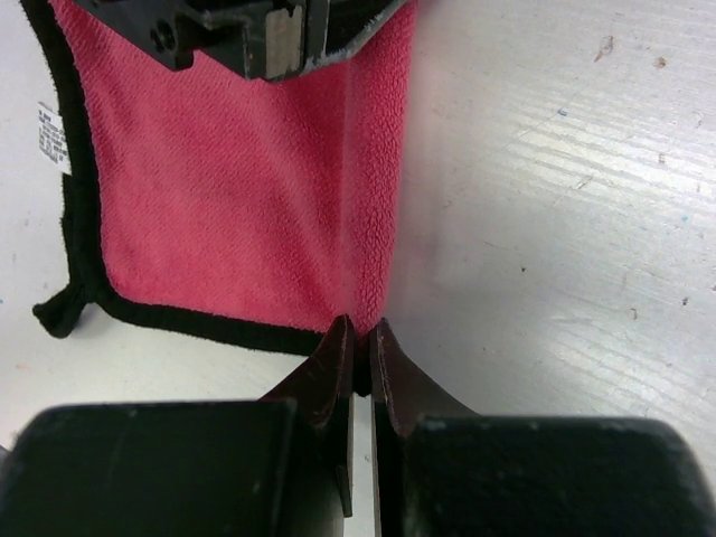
depth of the small white tag at [47, 134]
(in cm)
20.3
The point at [232, 176] and the point at [437, 93]: which is further from the camera?
point at [232, 176]
Estimate depth: the point at [347, 351]. (in cm)
11.2
Now determine: the point at [251, 166] or the point at [615, 254], which is farther from the camera?
point at [251, 166]
What's the distance from my viewpoint to the point at [484, 290], in cm?
14.6
Give me the range from the camera to the point at [611, 232]. (in cm)
13.1
